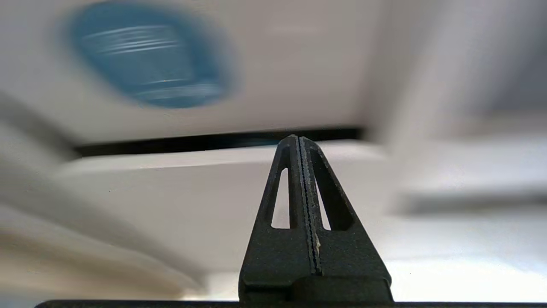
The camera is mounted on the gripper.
distance from camera to the spot at (533, 87) - 30.4 centimetres
